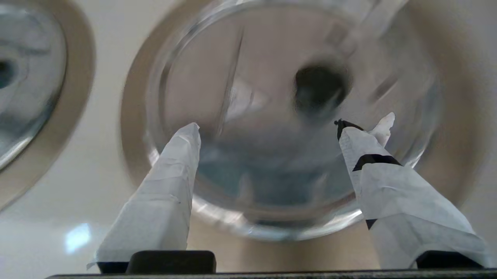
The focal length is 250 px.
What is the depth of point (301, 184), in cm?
20.2
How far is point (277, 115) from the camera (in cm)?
22.3
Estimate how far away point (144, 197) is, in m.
0.08
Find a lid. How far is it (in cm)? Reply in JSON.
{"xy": [272, 97], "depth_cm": 22.9}
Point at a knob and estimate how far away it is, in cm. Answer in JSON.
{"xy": [320, 89], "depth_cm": 22.5}
